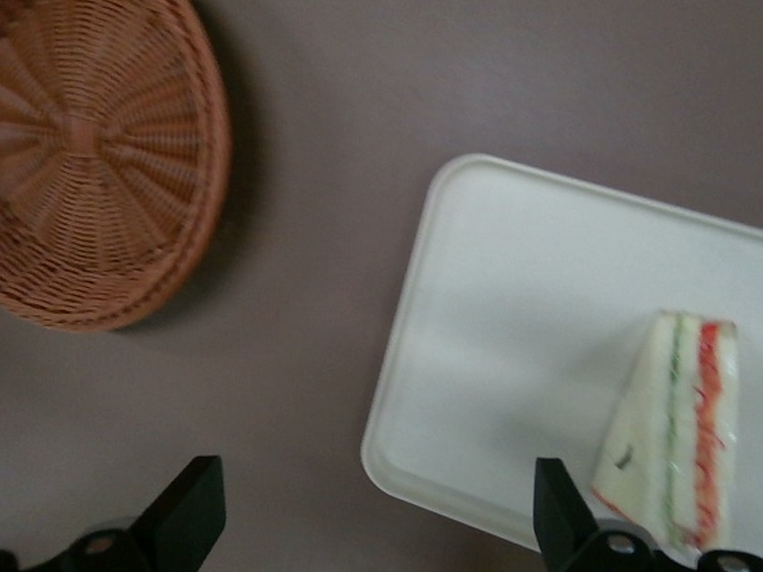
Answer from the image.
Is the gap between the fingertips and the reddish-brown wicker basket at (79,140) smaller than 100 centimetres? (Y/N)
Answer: Y.
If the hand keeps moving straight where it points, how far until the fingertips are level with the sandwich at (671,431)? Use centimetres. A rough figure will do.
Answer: About 14 centimetres, forward only.
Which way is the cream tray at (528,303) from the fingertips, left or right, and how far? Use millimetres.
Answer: From here, 87 millimetres to the right.
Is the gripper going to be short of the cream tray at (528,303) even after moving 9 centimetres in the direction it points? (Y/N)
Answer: Y.
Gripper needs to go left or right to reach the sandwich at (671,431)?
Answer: Right.
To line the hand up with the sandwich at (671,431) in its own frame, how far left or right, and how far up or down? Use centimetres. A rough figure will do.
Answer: Go 16 centimetres to the right and 5 centimetres down.
